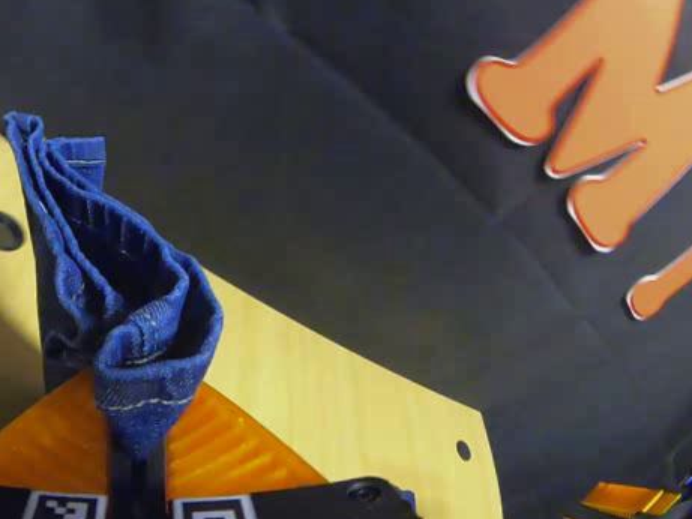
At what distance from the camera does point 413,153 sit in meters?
0.504

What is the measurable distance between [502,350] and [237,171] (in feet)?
2.036

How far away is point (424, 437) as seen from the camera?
0.779 metres

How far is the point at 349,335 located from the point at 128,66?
547mm

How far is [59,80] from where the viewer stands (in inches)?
15.22

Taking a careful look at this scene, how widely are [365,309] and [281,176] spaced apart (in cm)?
28.6

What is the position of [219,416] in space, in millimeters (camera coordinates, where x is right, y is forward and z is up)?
(-27, 113, -45)

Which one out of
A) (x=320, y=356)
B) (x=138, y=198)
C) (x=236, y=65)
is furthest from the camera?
(x=320, y=356)

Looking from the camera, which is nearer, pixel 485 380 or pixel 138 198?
pixel 138 198

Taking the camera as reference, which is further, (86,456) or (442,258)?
(442,258)

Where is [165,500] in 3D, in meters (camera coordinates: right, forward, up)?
(-0.027, 0.078, -0.054)

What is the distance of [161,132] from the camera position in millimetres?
458

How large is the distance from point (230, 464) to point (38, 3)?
1.524 feet

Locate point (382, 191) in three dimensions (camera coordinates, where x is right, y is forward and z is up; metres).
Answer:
(0.042, 0.545, 0.084)

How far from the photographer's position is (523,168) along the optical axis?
539mm

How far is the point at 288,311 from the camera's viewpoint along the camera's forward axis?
0.702 metres

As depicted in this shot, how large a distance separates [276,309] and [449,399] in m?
0.507

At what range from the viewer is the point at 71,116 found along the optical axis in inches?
16.59

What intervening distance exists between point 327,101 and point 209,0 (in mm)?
158

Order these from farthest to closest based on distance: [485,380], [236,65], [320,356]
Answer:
[485,380] → [320,356] → [236,65]

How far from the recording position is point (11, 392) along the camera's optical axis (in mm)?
292

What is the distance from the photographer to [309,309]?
2.306 feet

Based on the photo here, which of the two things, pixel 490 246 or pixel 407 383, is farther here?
pixel 407 383
